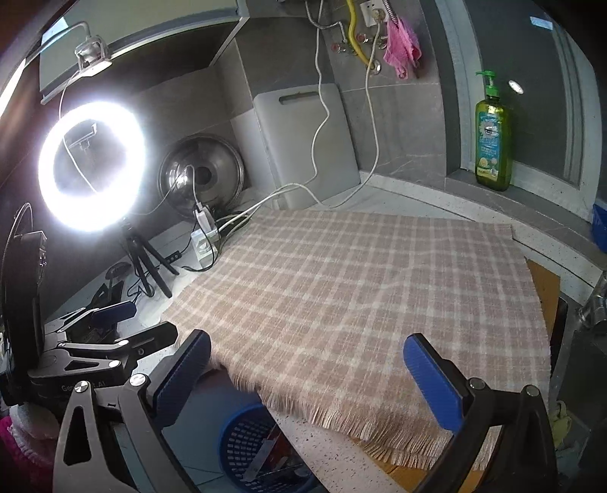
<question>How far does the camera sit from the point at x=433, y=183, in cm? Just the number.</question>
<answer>52.8</answer>
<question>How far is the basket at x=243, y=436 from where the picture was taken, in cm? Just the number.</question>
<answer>49.3</answer>
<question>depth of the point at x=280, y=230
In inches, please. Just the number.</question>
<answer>23.0</answer>
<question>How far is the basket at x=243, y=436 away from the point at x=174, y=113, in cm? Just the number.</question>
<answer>100.4</answer>
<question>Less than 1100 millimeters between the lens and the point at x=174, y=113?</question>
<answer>yes</answer>
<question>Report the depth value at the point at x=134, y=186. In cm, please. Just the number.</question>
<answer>40.0</answer>
